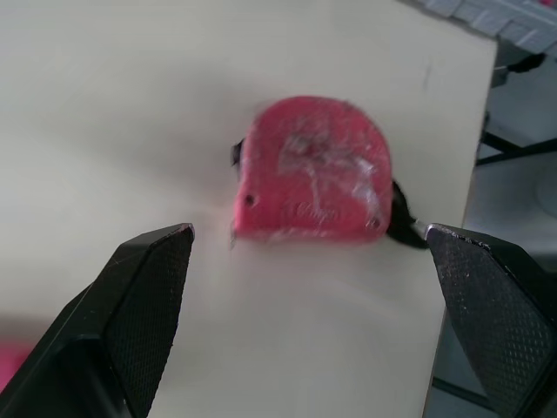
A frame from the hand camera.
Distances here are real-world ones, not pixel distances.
> How far are the spot at pixel (x=513, y=381) and the spot at pixel (x=486, y=48) from each other? A rough figure will do.
173 mm
> Estimate depth: the spot at pixel (x=520, y=325). A rough figure will do.
63 mm
> Okay, the spot at pixel (x=513, y=381) versus the spot at pixel (x=232, y=169): which one's closer to the camera?
the spot at pixel (x=513, y=381)
> Find the distance between the spot at pixel (x=278, y=266) and the camera. A rough figure will do.
127 mm
> Please report the distance between the lens and the spot at pixel (x=530, y=262). A rough figure will do.
70 mm
> I want to know how far the spot at pixel (x=532, y=333) is from the camera. A rough figure will do.
61 mm
> What distance is the spot at pixel (x=486, y=48) from the camera at? A rough figure will do.
176 mm
